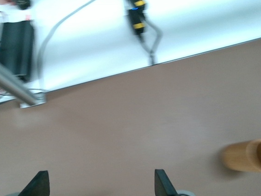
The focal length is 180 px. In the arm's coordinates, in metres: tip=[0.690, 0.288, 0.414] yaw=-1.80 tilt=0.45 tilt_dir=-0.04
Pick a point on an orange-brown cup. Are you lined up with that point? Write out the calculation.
Orange-brown cup: pixel (245, 155)
Spot straight below the gripper: (122, 168)
Offset right in the picture ≈ 0.315 m
Offset up in the picture ≈ 0.025 m
Picture right, in the arm's axes = (cos(yaw), sin(yaw)) = (cos(-1.80), sin(-1.80)) = (-0.227, -0.974)
Picture up, in the arm's axes = (-sin(yaw), cos(yaw)) = (0.974, -0.227)
Move = offset right × picture right + offset up × picture up = 0.315 × (-0.227, -0.974) + 0.025 × (0.974, -0.227) = (-0.047, -0.312) m
Goal = tip + move = (0.690, 0.288) + (-0.047, -0.312) = (0.643, -0.024) m
Length of the move = √((-0.047)² + (-0.312)²) = 0.316 m
Lined up (within 0.02 m)? 0.316 ≥ 0.02, so no
